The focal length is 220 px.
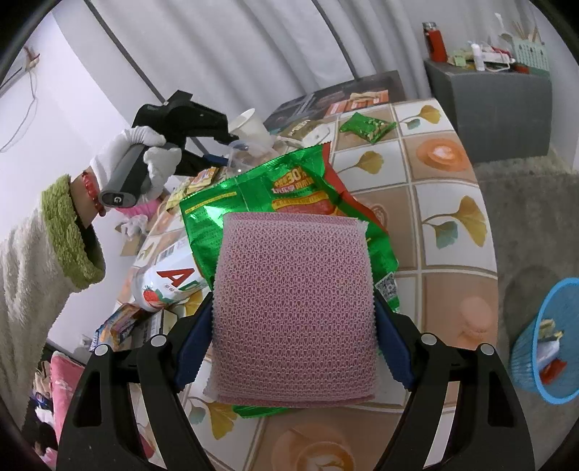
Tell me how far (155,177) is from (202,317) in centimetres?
18.2

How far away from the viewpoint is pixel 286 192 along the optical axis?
0.201m

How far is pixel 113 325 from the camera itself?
0.207 meters

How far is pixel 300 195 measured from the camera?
0.656 ft

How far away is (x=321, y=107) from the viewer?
60.6 centimetres

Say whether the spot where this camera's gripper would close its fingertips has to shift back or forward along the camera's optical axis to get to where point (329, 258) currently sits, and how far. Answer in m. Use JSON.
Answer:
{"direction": "back", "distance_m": 0.022}

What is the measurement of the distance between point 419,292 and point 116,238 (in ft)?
5.506

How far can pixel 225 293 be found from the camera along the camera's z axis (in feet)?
0.314

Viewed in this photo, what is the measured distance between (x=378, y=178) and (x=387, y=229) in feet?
0.237

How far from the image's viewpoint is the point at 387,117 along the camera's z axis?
0.281 metres

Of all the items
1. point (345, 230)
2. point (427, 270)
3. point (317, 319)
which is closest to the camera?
point (317, 319)

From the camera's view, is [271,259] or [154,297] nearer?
[271,259]

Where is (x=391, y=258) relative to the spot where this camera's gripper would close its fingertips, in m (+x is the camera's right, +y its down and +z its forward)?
(0.071, -0.022, 0.029)

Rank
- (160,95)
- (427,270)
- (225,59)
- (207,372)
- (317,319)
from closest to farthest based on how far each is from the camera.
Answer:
(317,319) < (427,270) < (207,372) < (225,59) < (160,95)

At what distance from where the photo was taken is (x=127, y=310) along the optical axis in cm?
24.1

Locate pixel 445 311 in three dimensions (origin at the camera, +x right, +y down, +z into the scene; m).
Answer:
(0.099, 0.047, 0.119)

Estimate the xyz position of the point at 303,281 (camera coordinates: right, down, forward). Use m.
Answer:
(0.003, 0.019, 0.101)

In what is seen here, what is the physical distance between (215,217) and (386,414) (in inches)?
7.98

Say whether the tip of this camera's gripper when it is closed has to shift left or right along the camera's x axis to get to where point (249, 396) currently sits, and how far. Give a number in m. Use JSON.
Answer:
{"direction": "left", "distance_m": 0.021}

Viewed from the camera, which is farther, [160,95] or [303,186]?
[160,95]

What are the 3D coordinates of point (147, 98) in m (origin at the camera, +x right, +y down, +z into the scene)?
(-0.901, -0.851, 0.917)

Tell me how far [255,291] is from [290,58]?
1.075 meters

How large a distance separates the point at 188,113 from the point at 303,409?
0.320m

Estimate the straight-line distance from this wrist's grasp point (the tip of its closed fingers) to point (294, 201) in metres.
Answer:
0.100

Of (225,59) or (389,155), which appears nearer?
(389,155)

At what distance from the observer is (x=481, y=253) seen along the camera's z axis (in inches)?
5.03

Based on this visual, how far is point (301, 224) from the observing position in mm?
116
